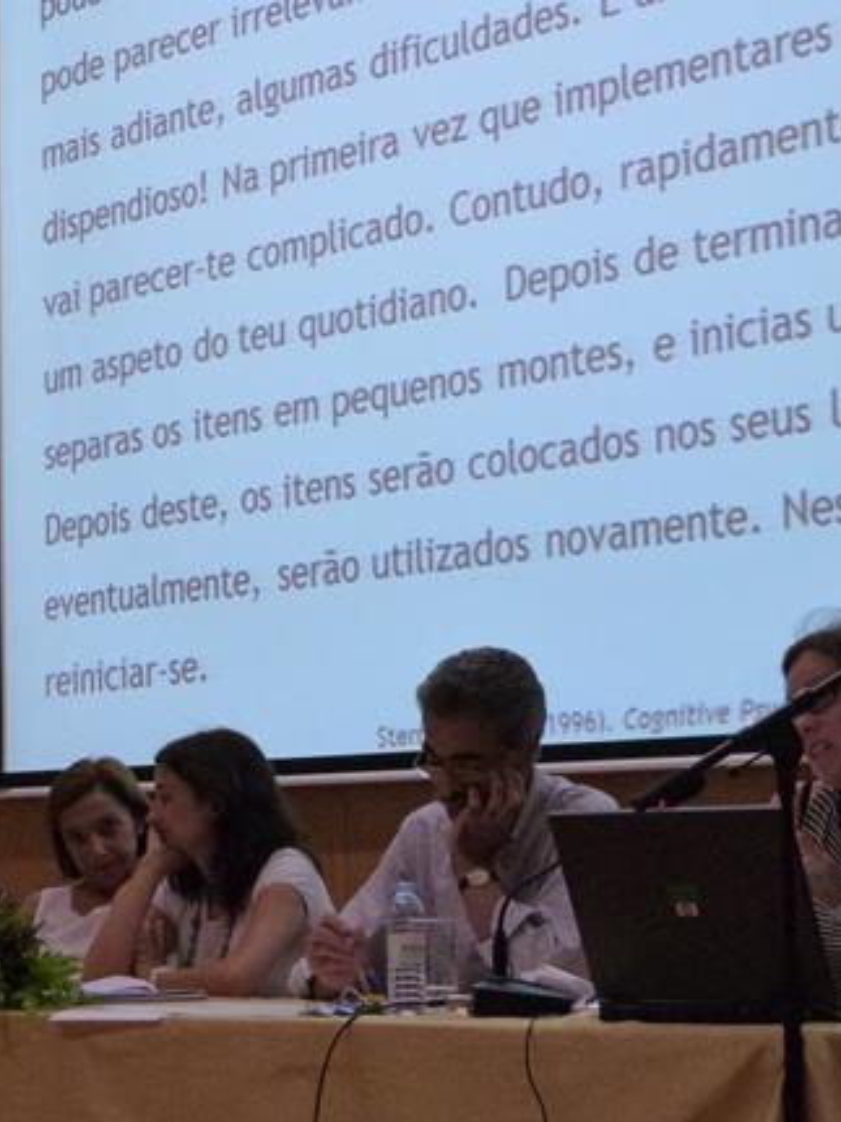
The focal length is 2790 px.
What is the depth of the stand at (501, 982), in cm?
412.0
